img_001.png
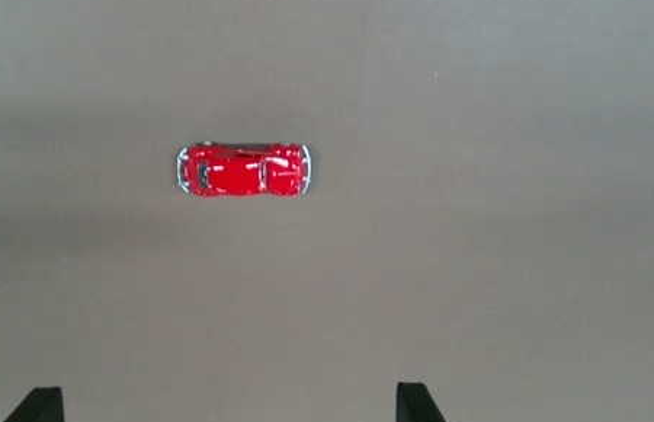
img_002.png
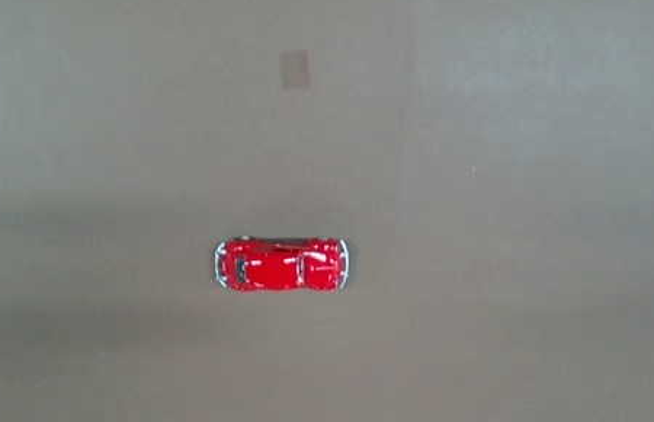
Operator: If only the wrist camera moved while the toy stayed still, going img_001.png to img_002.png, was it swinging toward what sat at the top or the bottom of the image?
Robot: the top
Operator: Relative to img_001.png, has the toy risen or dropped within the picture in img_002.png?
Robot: dropped
